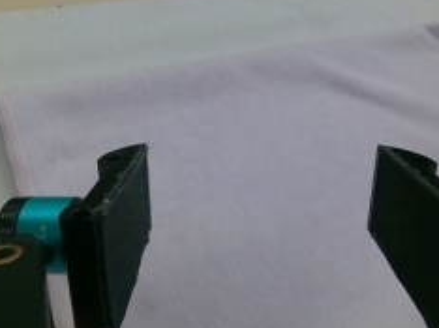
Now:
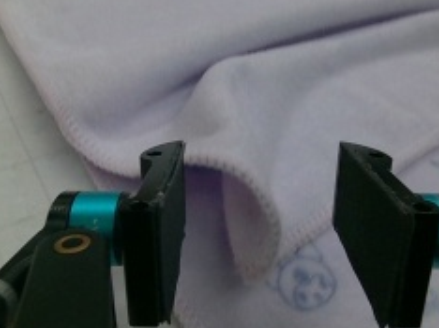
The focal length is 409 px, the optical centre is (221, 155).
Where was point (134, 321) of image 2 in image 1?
on the gripper
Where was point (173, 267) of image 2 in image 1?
on the gripper
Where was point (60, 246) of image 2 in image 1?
on the gripper
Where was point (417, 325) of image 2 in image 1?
on the gripper
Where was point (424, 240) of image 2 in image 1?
on the gripper
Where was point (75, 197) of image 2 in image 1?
on the gripper
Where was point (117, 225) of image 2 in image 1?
on the gripper
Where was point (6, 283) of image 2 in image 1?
on the gripper
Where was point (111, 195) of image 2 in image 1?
on the gripper
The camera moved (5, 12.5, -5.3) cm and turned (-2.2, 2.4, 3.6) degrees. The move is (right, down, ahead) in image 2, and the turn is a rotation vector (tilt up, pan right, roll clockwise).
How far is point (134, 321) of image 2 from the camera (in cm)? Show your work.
Match in image 1: it moves with the camera, so can't triangulate
Depth ~ 7.5 cm
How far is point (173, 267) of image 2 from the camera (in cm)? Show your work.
Match in image 1: it moves with the camera, so can't triangulate
Depth ~ 8.3 cm
